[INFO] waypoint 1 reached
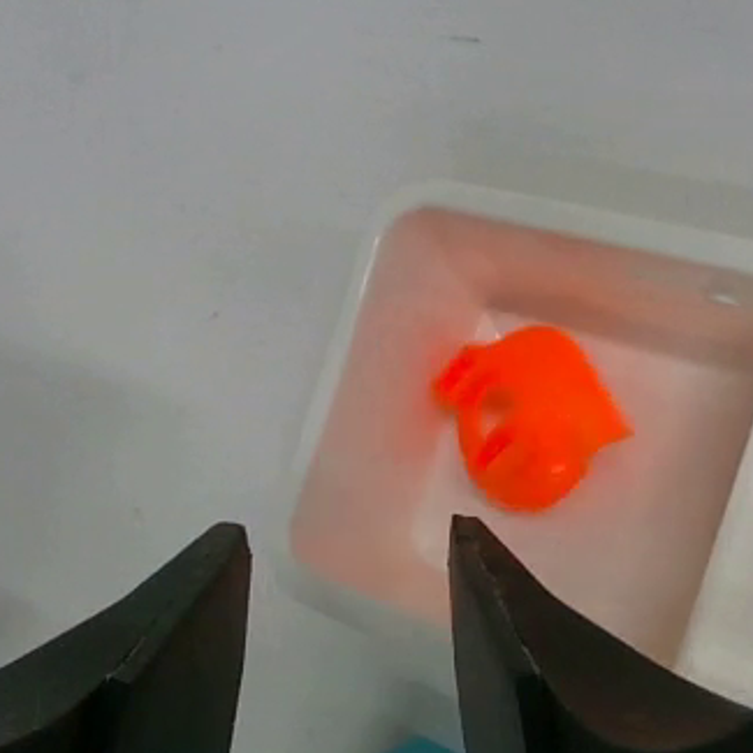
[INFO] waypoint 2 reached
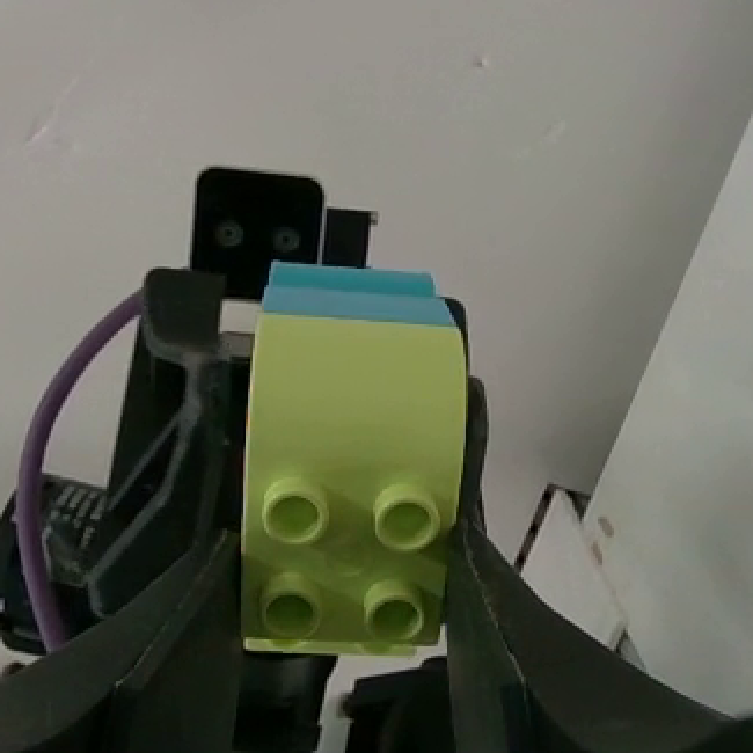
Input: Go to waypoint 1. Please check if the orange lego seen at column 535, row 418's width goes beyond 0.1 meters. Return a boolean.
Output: False
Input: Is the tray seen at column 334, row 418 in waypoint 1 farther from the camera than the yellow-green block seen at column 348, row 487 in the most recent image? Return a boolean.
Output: True
